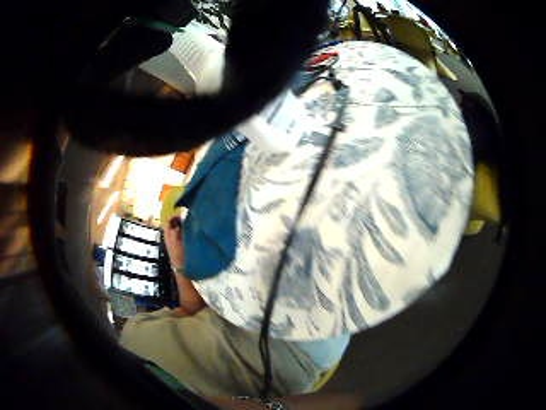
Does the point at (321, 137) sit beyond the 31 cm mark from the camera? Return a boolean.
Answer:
false
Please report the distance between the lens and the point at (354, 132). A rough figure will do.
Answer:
12 cm
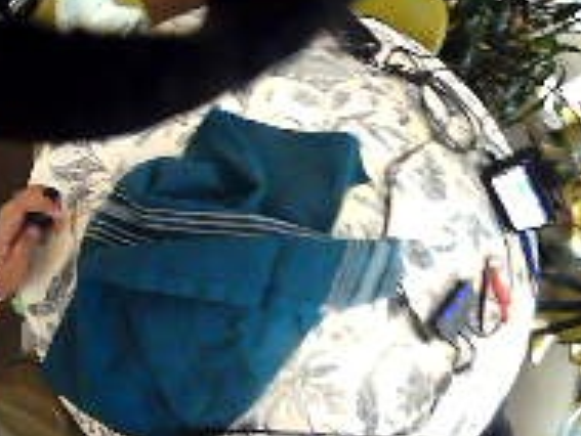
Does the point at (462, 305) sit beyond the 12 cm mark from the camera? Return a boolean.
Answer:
true
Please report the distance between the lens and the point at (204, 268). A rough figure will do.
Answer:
16 cm
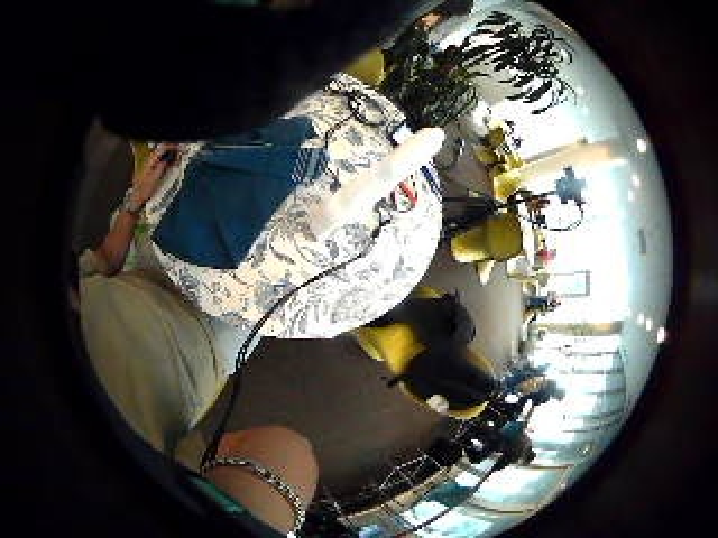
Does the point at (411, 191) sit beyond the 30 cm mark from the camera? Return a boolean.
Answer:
true
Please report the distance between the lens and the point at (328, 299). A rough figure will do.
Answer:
35 cm
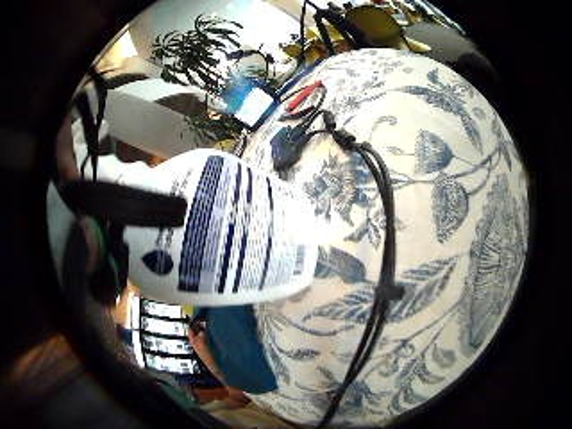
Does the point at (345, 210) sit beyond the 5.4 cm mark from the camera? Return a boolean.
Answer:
true
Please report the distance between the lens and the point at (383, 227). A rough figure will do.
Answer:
8 cm
